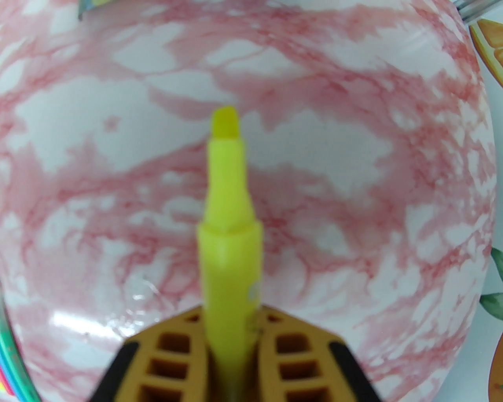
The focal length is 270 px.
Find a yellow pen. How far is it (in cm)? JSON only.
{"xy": [229, 231], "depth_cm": 5.4}
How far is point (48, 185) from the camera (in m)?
0.12
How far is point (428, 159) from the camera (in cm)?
15.5
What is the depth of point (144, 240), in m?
0.13
